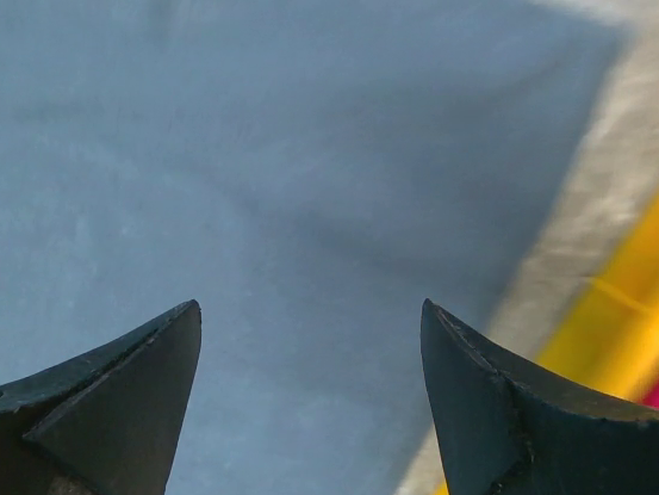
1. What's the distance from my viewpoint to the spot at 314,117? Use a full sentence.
Looking through the camera, the spot at 314,117 is about 19.9 centimetres away.
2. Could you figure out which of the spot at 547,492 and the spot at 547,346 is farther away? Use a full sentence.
Comparing how far the spot at 547,492 and the spot at 547,346 are from the camera, the farther is the spot at 547,346.
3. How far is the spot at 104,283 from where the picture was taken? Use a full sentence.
The depth at the spot at 104,283 is 21.2 centimetres.
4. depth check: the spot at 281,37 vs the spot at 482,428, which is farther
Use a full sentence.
Comparing the spot at 281,37 with the spot at 482,428, the object at greater depth is the spot at 281,37.
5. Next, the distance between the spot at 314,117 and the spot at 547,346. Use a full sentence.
distance from the spot at 314,117 to the spot at 547,346 is roughly 16.9 centimetres
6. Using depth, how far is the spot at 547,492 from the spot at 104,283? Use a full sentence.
The straight-line distance between the spot at 547,492 and the spot at 104,283 is 20.0 centimetres.
